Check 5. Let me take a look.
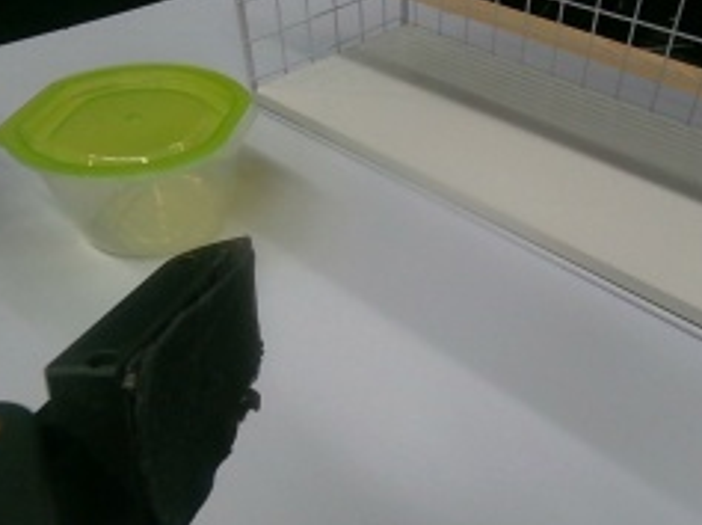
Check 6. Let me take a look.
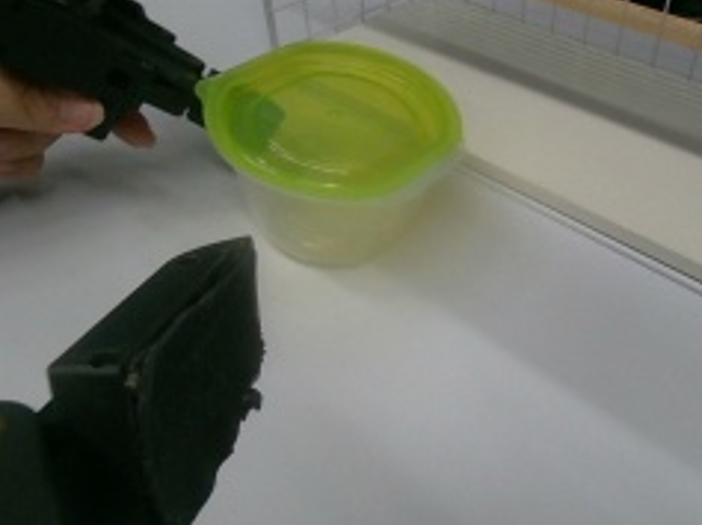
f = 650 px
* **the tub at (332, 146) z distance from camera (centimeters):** 29.0
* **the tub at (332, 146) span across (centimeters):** 10.2
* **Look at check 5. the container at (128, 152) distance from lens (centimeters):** 27.8
